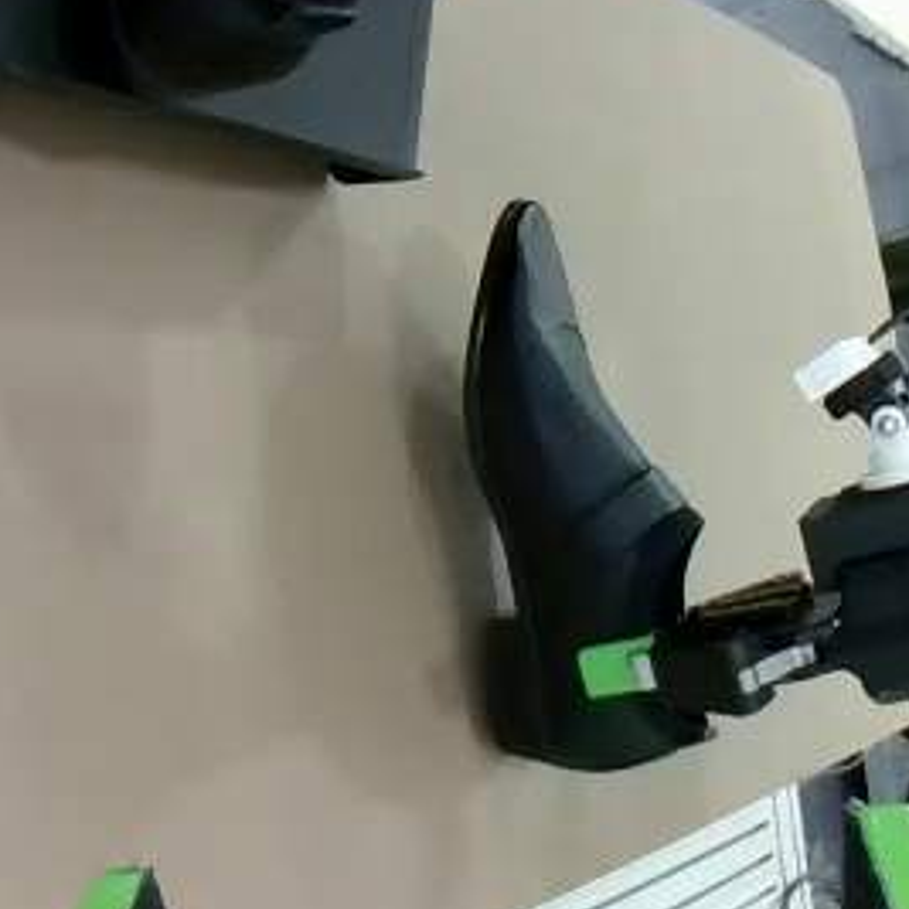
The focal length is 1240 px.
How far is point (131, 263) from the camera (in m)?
0.49
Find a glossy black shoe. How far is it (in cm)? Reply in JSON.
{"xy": [597, 529], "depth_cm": 55.6}
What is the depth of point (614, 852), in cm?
67.8
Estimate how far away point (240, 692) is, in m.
0.50
